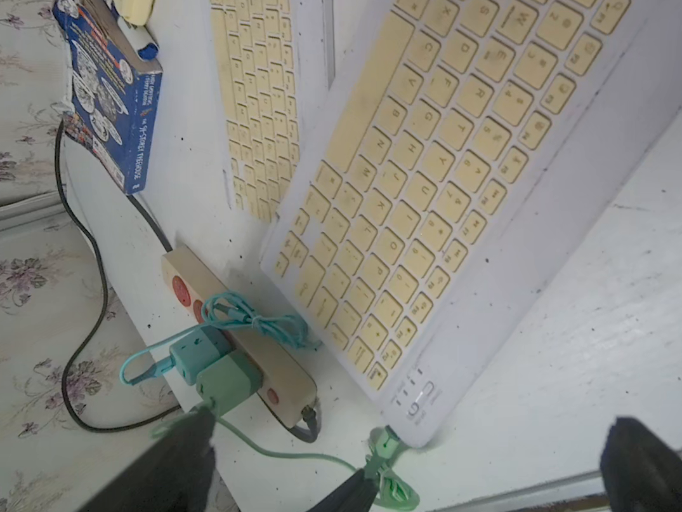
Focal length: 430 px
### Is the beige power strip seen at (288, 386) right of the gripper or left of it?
Left

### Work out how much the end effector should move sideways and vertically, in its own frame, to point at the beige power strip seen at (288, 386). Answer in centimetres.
11.3 cm to the left / 25.9 cm down

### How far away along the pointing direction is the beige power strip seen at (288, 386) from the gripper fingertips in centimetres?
~23.6 cm

